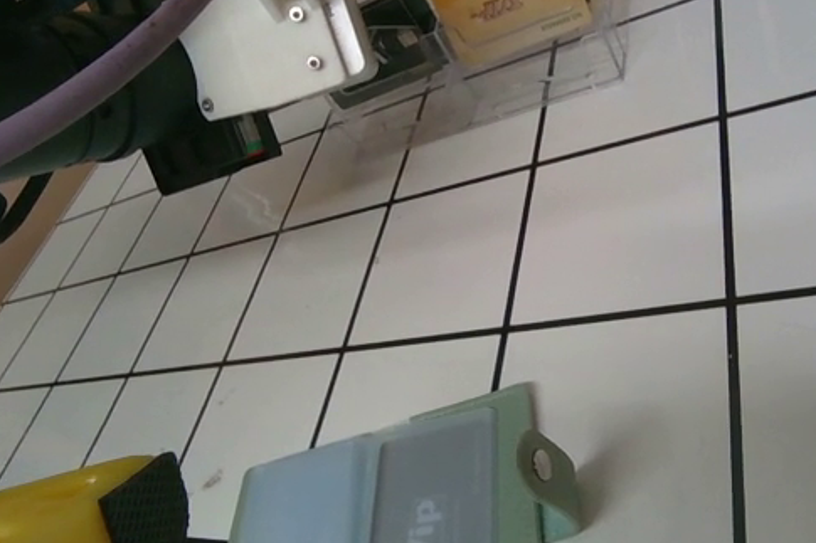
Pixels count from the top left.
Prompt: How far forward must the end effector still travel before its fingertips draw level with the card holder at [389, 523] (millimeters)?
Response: 120 mm

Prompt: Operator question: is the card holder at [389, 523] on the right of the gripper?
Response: no

